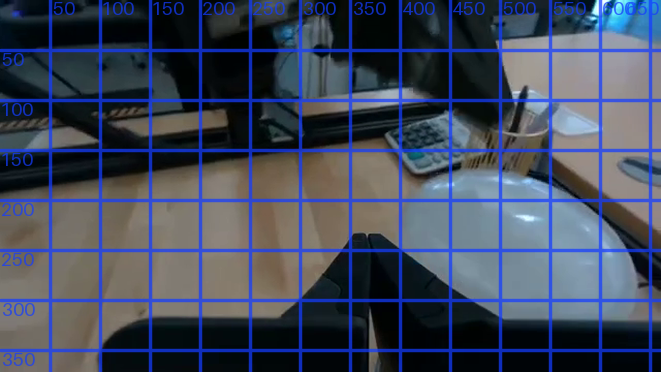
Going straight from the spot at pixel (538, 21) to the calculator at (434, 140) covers 97 inches.
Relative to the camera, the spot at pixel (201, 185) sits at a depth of 18 inches.
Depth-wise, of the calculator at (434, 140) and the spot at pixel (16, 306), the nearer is the spot at pixel (16, 306).
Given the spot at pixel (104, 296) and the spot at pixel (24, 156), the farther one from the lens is the spot at pixel (24, 156).
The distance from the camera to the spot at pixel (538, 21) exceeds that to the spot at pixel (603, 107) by 67 inches.
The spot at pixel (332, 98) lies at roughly 25 inches from the camera.
